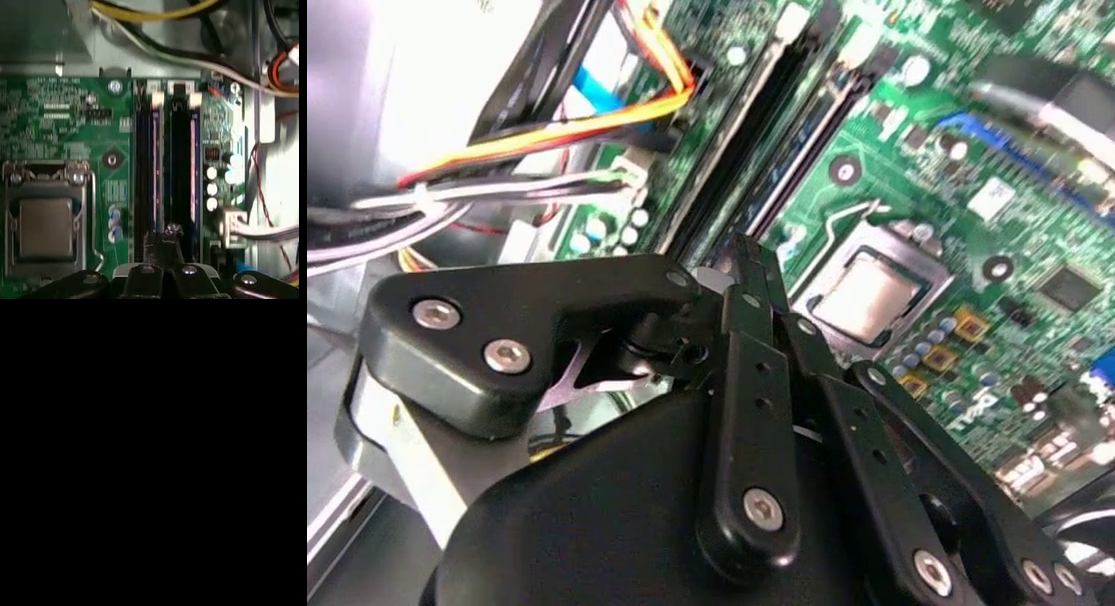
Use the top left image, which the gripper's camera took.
Camera-to-silver processor socket at (46, 228) range (millimeters)? Roughly is fine.
Answer: 193 millimeters.
More than 19 millimeters wide: is that true of the silver processor socket at (46, 228)? Yes or no?
Answer: Yes.
